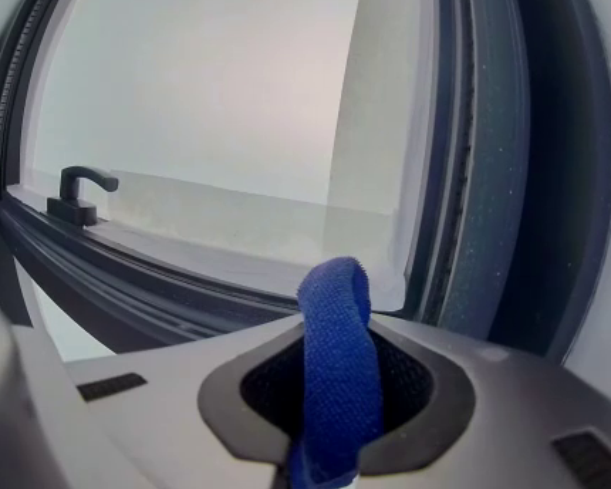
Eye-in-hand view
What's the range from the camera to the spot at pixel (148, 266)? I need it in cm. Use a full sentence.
Relative to the camera, the spot at pixel (148, 266) sits at a depth of 15.6 centimeters.

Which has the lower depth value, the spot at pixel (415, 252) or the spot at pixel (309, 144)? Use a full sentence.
Between the spot at pixel (415, 252) and the spot at pixel (309, 144), the one that comes first in depth is the spot at pixel (415, 252).

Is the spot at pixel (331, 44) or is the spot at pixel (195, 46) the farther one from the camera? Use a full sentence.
Between the spot at pixel (195, 46) and the spot at pixel (331, 44), the one that lies farther from the camera is the spot at pixel (195, 46).

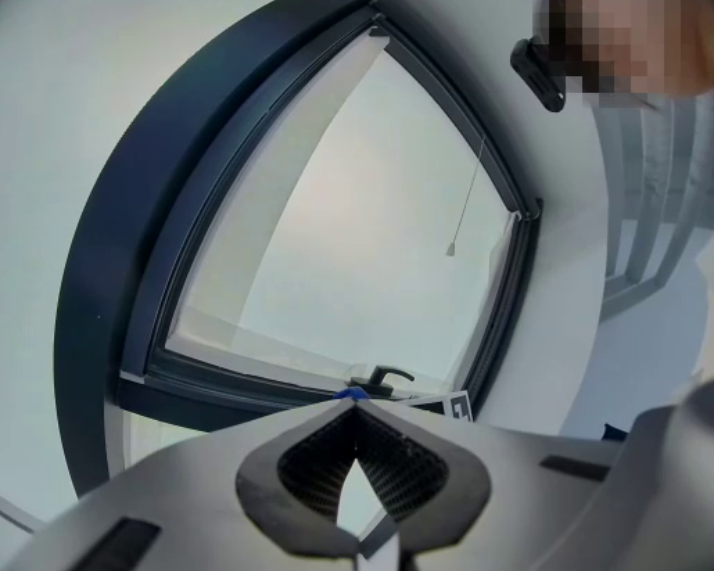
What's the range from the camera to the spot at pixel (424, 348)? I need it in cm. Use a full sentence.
Relative to the camera, the spot at pixel (424, 348) sits at a depth of 53.0 centimeters.

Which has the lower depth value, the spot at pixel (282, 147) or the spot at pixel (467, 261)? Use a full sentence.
Between the spot at pixel (282, 147) and the spot at pixel (467, 261), the one that comes first in depth is the spot at pixel (282, 147).

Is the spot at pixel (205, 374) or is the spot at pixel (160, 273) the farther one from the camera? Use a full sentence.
Between the spot at pixel (160, 273) and the spot at pixel (205, 374), the one that lies farther from the camera is the spot at pixel (205, 374).

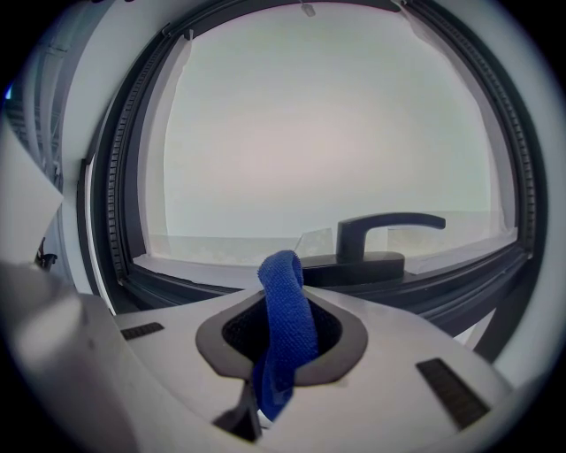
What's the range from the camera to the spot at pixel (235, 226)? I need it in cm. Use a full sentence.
Relative to the camera, the spot at pixel (235, 226) sits at a depth of 17.4 centimeters.

